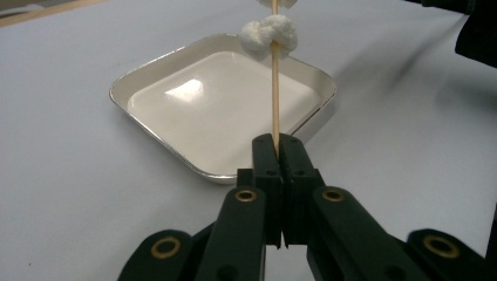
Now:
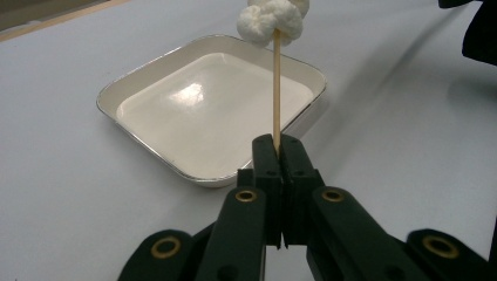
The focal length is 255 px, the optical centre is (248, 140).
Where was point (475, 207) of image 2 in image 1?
[472, 214]
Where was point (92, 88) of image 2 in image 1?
[102, 79]
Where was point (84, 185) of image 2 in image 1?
[96, 174]
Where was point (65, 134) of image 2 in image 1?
[76, 122]
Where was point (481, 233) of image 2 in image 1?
[477, 239]
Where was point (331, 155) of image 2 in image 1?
[337, 157]
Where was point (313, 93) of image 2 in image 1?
[322, 97]
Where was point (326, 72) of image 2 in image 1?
[334, 76]
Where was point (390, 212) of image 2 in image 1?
[393, 215]
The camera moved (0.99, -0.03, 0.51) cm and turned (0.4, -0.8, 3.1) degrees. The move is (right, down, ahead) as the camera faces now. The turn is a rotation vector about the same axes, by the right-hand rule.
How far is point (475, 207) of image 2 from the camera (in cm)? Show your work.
Same point in image 1: (472, 214)
Lens distortion: small
With the camera's turn undone = (472, 214) rotated by (-0.4, 0.8, -3.1) degrees = (483, 204)
Disparity in x = 483 - 475 = 8 px, too small to triangulate
Depth by eye ≈ 15.1 cm
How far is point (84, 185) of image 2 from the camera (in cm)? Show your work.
Same point in image 1: (96, 174)
Lens distortion: small
With the camera's turn undone = (96, 174) rotated by (-0.4, 0.8, -3.1) degrees = (103, 184)
Disparity in x = 103 - 84 = 19 px
Pixels from centre = 103 - 248 = -145 px
Depth = (focal length · move right - pixels from centre · move ahead) / disparity = (255 · 0.99 - (-145) · 0.51) / 19 = (252.45 - (-73.95)) / 19 = 326.4 / 19 = 17.2 cm
